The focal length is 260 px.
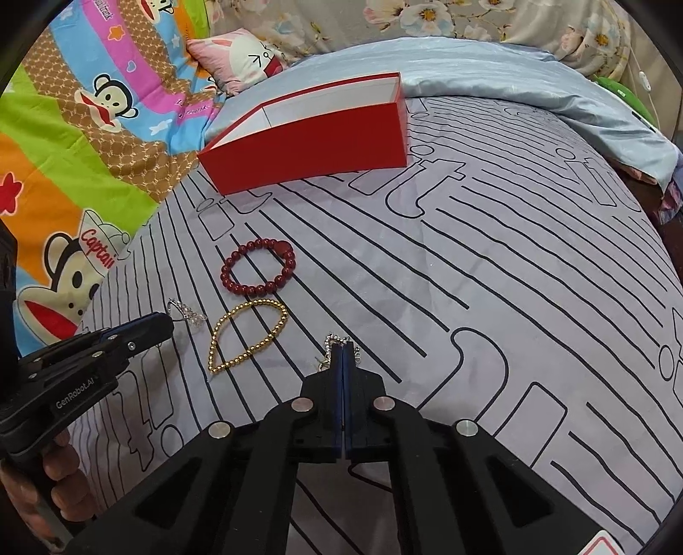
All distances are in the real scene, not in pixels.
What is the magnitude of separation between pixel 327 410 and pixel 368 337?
0.07 m

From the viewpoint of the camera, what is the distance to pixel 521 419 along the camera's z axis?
92 mm

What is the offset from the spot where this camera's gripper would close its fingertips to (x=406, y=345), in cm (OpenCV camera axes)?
(3.2, -0.6, 0.5)

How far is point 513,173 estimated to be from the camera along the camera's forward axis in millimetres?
187

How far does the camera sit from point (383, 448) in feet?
0.21

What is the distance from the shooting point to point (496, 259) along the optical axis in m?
0.15

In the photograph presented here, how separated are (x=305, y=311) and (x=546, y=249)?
0.17 metres

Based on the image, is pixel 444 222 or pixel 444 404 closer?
pixel 444 404

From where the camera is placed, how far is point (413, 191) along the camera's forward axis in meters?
0.20

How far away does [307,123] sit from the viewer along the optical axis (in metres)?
0.20

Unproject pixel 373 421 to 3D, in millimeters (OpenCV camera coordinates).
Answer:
(9, 41, 73)

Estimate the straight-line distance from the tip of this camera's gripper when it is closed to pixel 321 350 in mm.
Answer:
21

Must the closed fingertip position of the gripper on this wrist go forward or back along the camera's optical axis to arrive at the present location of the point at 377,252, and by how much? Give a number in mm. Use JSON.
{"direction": "forward", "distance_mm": 46}

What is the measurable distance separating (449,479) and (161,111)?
84.0 centimetres

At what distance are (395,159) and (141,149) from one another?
549mm

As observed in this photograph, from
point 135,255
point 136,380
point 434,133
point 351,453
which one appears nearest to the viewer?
point 351,453

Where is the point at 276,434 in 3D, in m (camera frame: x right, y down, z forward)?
(-0.018, 0.040, 0.062)

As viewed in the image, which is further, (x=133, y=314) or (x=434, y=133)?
(x=434, y=133)

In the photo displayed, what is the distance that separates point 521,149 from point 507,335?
21.9cm

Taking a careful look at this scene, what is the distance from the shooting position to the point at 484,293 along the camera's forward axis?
5.40 inches

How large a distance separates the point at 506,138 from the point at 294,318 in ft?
0.96

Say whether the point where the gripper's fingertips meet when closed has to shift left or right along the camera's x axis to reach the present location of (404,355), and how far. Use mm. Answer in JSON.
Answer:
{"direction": "right", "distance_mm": 31}

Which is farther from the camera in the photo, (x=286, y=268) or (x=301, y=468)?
(x=286, y=268)

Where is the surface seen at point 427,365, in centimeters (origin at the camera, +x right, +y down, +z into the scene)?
(4.2, 3.9, 12.4)

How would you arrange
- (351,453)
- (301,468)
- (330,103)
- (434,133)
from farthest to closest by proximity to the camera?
(330,103), (434,133), (301,468), (351,453)

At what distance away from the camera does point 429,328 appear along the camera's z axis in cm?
13.5

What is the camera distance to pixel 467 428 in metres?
0.06
